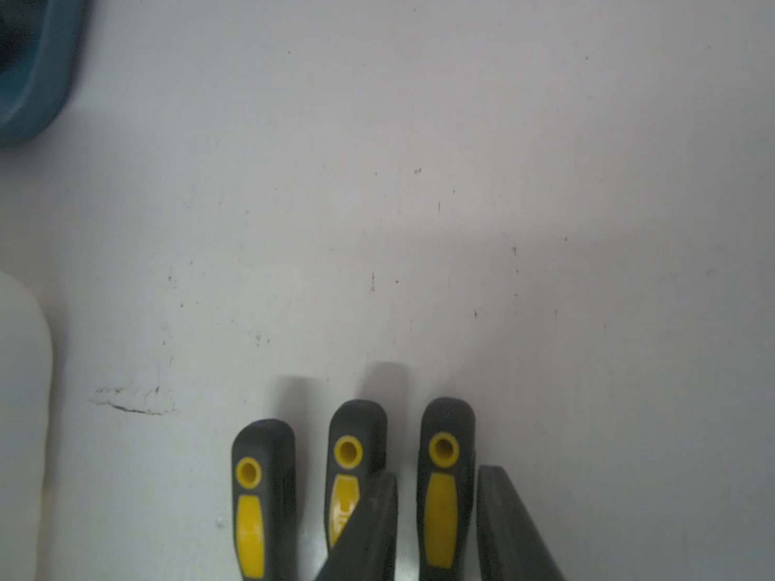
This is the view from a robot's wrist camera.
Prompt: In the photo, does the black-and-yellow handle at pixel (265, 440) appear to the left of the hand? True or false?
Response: True.

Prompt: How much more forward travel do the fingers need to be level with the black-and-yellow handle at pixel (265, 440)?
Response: Roughly 0.008 m.

